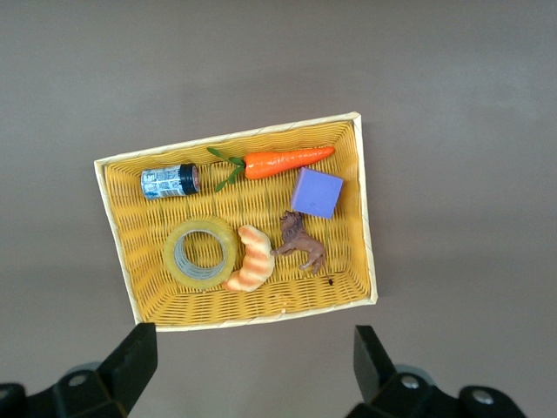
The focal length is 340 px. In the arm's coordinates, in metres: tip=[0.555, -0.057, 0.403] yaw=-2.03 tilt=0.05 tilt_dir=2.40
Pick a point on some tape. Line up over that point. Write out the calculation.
Tape: pixel (190, 274)
Where the gripper would land: (274, 208)
Offset right in the picture: about -0.135 m
Offset up in the picture: about -0.099 m
Picture right, in the arm's axes = (cos(yaw), sin(yaw)) = (cos(-2.03), sin(-2.03)) = (-0.443, -0.896)
Picture up, in the arm's axes = (-sin(yaw), cos(yaw)) = (0.896, -0.443)
Move = offset right * picture right + offset up * picture up = -0.135 * (-0.443, -0.896) + (-0.099) * (0.896, -0.443) = (-0.029, 0.165) m
New position = tip + move = (0.555, -0.057) + (-0.029, 0.165) = (0.526, 0.108) m
Length of the move = sqrt((-0.029)^2 + 0.165^2) = 0.168 m
Lined up before moving (within 0.02 m)? 0.168 >= 0.02, so no
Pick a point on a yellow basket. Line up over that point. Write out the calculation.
Yellow basket: pixel (292, 293)
Where the gripper would land: (274, 208)
Offset right in the picture: about 0.028 m
Offset up in the picture: about -0.138 m
Picture right, in the arm's axes = (cos(yaw), sin(yaw)) = (cos(-2.03), sin(-2.03)) = (-0.443, -0.896)
Picture up, in the arm's axes = (-sin(yaw), cos(yaw)) = (0.896, -0.443)
Move = offset right * picture right + offset up * picture up = 0.028 * (-0.443, -0.896) + (-0.138) * (0.896, -0.443) = (-0.136, 0.036) m
New position = tip + move = (0.555, -0.057) + (-0.136, 0.036) = (0.419, -0.021) m
Length of the move = sqrt((-0.136)^2 + 0.036^2) = 0.141 m
Lined up before moving (within 0.02 m)? 0.141 >= 0.02, so no
